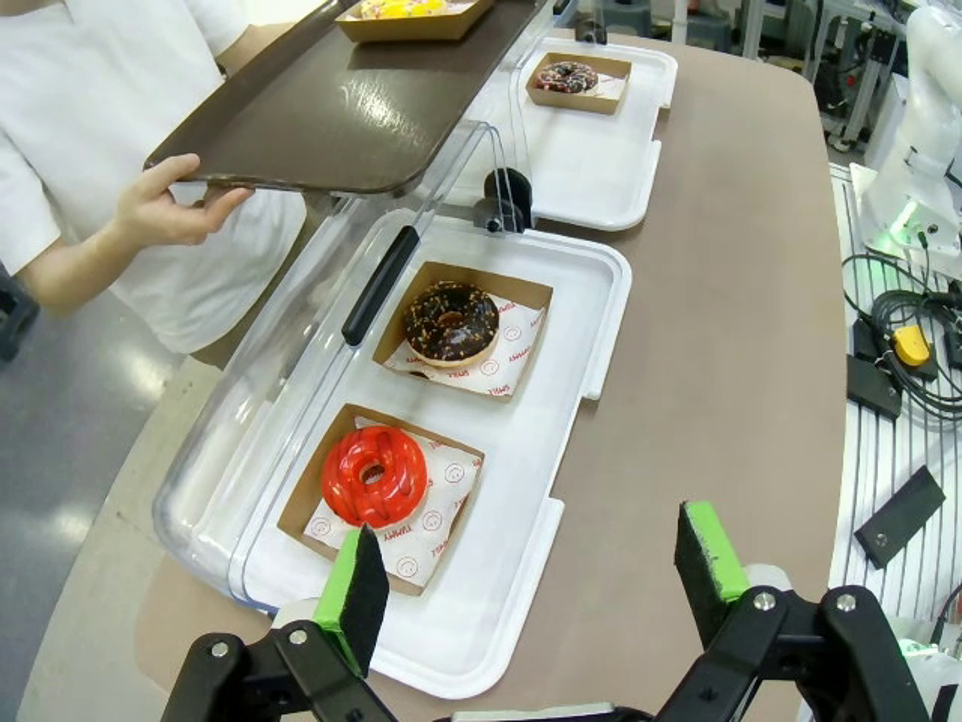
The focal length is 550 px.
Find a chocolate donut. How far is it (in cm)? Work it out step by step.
Location: (453, 319)
Endpoints: (403, 324), (498, 324)
Size in pixels = 498 - 403 = 95 px
Actual size ~ 9.2 cm
Distance = focal length * actual size / size in pixels = 550 * 9.2 / 95 = 53.3 cm
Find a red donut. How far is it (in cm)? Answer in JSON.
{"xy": [382, 500], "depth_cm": 43.0}
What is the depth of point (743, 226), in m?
0.59
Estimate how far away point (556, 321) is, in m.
0.54
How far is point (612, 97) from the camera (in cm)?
73.7
